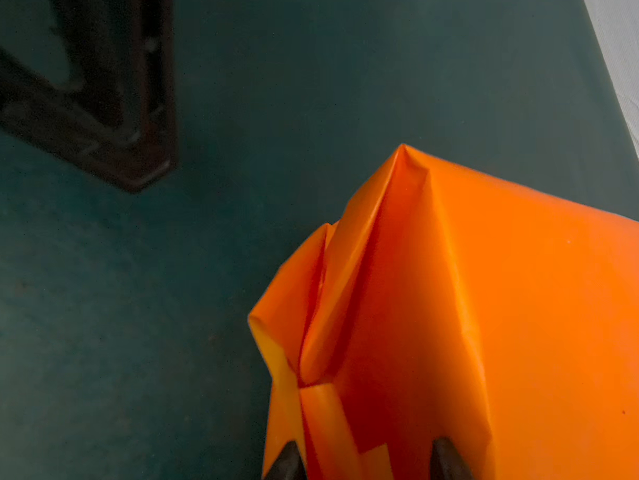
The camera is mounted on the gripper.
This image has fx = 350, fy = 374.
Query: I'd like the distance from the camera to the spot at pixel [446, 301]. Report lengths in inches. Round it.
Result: Approx. 4 in.
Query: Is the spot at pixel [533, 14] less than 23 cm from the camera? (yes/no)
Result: No.
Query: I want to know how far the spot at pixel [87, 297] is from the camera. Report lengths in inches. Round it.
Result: Approx. 5 in.
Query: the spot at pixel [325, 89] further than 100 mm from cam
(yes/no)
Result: Yes.
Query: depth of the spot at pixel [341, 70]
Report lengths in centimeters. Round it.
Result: Approx. 21 cm.
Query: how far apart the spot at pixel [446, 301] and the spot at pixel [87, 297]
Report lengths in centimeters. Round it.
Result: Approx. 12 cm.
